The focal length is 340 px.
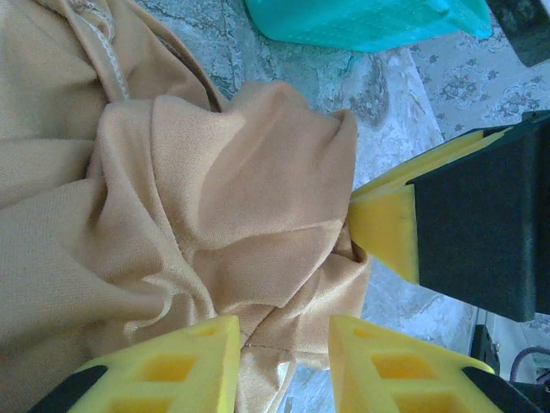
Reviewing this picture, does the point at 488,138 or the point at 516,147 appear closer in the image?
the point at 516,147

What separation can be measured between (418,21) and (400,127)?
15.1 centimetres

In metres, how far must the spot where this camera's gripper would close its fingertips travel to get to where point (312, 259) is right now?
0.029

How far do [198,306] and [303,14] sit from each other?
185mm

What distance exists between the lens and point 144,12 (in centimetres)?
14.5

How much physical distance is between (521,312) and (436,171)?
0.050 metres

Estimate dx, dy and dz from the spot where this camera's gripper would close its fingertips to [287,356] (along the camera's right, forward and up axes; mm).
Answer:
(2, 30, -20)

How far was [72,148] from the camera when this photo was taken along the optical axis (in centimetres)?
9.7

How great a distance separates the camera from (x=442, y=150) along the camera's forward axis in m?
0.146

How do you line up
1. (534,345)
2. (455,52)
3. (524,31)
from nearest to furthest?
(524,31)
(455,52)
(534,345)

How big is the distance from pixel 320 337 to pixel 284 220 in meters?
0.047

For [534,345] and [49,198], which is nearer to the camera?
[49,198]

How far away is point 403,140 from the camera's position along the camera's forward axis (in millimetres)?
379

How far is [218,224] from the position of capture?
10.5cm

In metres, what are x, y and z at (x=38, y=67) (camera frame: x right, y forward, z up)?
(-0.073, 0.101, 0.042)

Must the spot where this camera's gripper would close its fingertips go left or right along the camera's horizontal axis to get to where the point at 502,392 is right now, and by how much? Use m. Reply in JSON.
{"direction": "right", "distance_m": 0.036}

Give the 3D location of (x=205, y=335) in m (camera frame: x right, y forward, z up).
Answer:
(-0.017, 0.077, -0.030)

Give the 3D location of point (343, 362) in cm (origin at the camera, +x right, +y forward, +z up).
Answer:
(1.4, 7.3, -3.4)

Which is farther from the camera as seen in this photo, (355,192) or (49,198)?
(355,192)

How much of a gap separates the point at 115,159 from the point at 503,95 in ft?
1.851

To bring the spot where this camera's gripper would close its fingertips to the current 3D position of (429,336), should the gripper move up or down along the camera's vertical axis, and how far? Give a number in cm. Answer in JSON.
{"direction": "down", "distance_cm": 9.0}

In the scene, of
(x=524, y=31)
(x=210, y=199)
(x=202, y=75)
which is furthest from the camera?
(x=202, y=75)

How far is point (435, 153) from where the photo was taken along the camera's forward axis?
0.147 m

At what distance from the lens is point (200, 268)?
0.108 metres

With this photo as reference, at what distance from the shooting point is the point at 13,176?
0.082 m

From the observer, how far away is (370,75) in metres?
0.351

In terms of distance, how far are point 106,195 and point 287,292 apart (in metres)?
0.061
